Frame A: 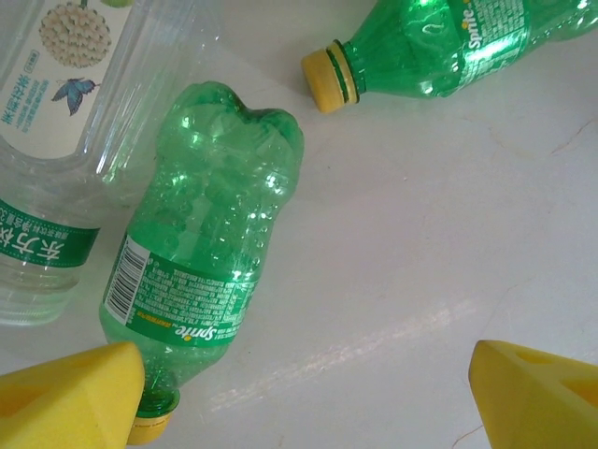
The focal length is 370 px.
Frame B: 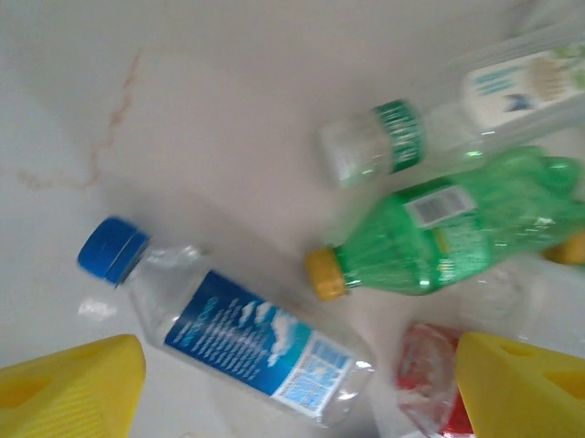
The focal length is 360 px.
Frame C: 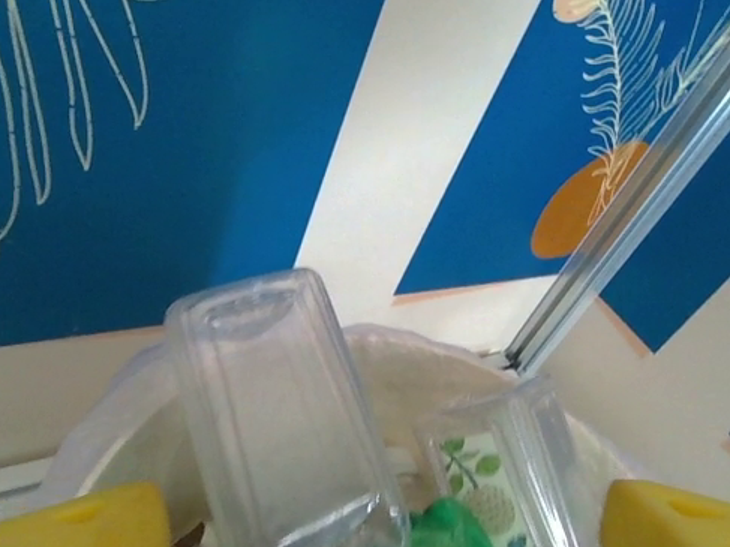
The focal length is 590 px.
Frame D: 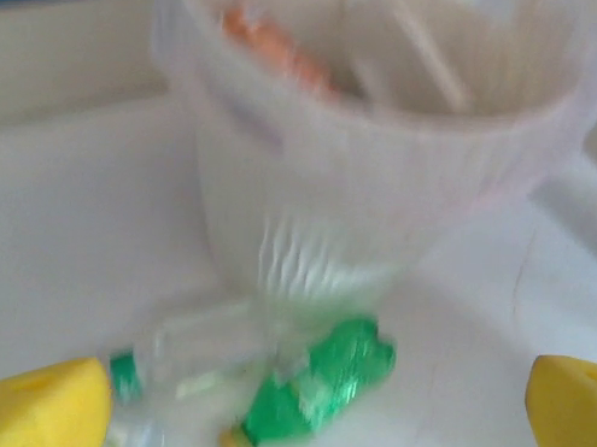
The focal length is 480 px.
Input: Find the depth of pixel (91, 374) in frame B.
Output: About 7.2 cm from the camera.
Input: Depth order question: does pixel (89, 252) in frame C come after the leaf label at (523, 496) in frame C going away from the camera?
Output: Yes
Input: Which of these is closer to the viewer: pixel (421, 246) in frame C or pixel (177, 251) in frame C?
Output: Pixel (177, 251) in frame C is closer to the camera.
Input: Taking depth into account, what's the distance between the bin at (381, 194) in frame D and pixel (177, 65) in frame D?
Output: I get 13.9 cm.
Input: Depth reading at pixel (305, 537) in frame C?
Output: Maybe 17.4 cm.
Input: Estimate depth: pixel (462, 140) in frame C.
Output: Roughly 47.6 cm from the viewpoint.
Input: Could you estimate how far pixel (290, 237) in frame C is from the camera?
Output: 46.5 cm from the camera.
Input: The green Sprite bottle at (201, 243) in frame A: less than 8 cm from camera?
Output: No
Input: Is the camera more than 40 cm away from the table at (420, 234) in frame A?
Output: No
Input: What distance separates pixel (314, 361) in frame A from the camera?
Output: Depth: 20.6 cm.
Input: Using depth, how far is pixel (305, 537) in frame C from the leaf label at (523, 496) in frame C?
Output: Approximately 10.7 cm.
